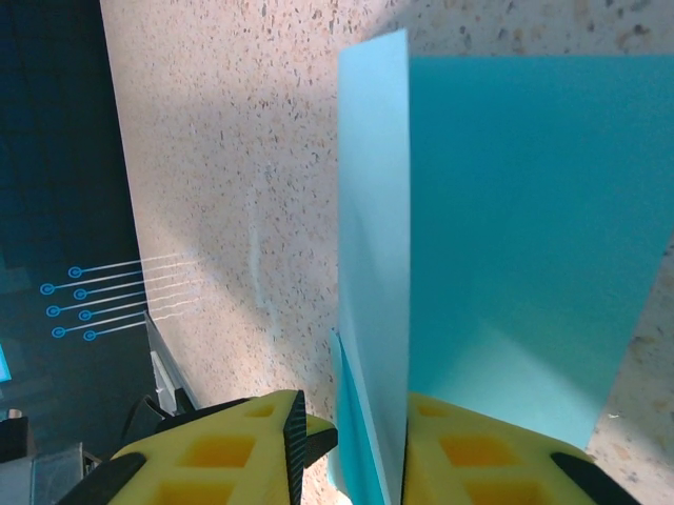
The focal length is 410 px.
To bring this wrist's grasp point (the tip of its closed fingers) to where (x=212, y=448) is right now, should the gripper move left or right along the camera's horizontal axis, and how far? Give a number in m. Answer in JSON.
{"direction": "left", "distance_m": 0.023}

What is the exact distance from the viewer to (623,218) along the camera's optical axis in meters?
0.079

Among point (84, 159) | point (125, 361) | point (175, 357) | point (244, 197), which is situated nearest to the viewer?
point (244, 197)

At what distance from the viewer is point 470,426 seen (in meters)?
0.071

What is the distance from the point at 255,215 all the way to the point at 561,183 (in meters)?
0.170

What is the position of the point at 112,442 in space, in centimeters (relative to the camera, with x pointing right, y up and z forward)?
(-40.7, -33.4, 73.4)

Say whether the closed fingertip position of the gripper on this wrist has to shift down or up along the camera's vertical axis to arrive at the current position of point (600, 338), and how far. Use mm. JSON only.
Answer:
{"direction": "up", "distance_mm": 17}

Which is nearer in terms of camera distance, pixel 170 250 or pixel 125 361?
pixel 170 250

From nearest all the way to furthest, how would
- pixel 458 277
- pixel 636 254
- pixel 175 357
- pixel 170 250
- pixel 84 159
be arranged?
pixel 636 254, pixel 458 277, pixel 170 250, pixel 175 357, pixel 84 159

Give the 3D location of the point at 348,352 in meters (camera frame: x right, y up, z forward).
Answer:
(0.004, -0.039, 0.167)

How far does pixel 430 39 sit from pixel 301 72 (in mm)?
69

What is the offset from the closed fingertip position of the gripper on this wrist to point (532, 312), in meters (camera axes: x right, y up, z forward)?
(0.045, 0.021, 0.005)

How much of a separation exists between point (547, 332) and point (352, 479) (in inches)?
5.17

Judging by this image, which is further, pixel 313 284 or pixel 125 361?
pixel 125 361

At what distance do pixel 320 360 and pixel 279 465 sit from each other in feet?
0.441

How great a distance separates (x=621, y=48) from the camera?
0.245ft

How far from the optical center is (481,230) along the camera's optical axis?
10.5cm

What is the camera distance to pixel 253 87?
202 mm

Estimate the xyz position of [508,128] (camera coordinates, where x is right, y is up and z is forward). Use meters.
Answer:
(0.039, 0.030, 0.095)

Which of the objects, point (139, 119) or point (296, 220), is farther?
point (139, 119)

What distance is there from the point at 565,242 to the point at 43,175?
0.659 metres

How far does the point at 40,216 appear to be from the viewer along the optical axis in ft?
1.871

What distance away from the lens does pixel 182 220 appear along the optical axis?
0.365 metres

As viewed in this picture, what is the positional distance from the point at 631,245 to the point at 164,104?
35.8cm

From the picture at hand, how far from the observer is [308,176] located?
174 millimetres

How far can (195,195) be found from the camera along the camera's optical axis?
31.9cm

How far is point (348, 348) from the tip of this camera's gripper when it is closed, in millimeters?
73
